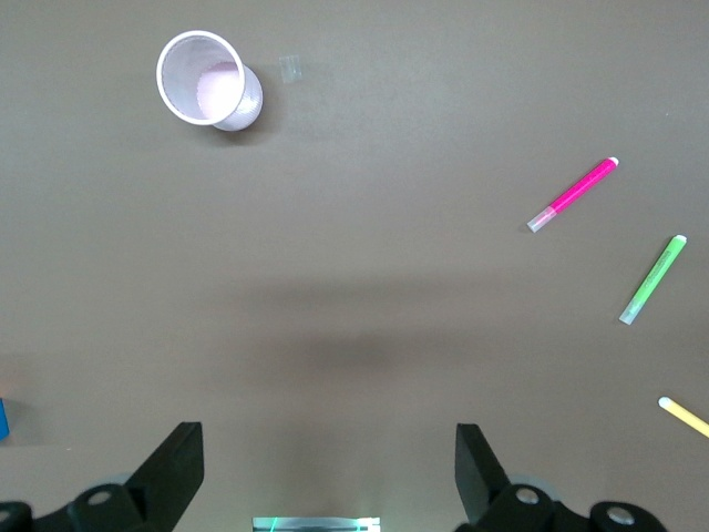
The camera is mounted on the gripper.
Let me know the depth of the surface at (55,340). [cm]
60.0 cm.

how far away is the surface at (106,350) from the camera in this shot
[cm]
60.2 cm.

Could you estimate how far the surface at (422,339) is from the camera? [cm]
59.3 cm.

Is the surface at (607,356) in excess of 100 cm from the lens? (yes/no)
No.

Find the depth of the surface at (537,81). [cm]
51.7 cm.

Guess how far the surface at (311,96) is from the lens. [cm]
52.4 cm.

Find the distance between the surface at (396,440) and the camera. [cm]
62.9 cm.

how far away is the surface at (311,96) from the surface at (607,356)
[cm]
52.9 cm.

